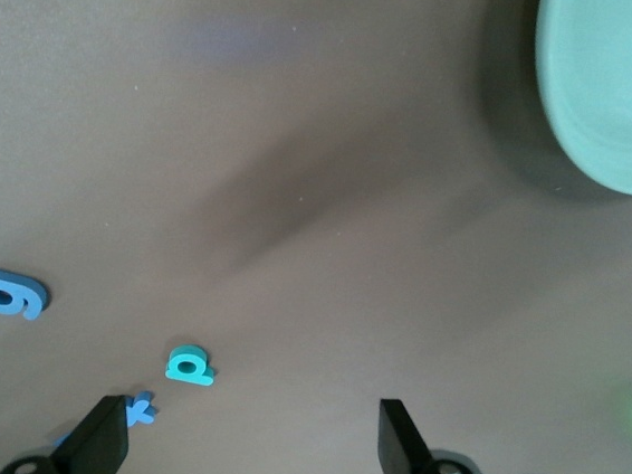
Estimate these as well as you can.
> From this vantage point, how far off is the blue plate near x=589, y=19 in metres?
0.200 meters
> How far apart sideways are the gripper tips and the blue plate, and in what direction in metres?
Right by 0.153 meters
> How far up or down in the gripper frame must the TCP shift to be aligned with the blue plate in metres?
Up by 0.162 meters
